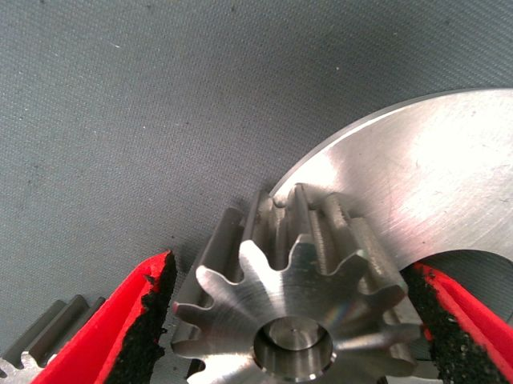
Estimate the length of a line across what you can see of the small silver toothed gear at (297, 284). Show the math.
Real size: about 4.8 cm
Opposite edges: (183, 284), (405, 284)
Size in pixels = 405 - 183 = 222 px
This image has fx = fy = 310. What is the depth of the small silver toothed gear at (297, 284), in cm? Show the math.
Distance from the camera = focal length * real size / size in pixels = 310 * 4.8 / 222 = 6.7 cm
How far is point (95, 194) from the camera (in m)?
0.096
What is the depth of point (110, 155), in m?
0.091
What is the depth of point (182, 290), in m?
0.071
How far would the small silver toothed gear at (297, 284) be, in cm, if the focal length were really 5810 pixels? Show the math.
Distance from the camera = focal length * real size / size in pixels = 5810 * 4.8 / 222 = 125.6 cm
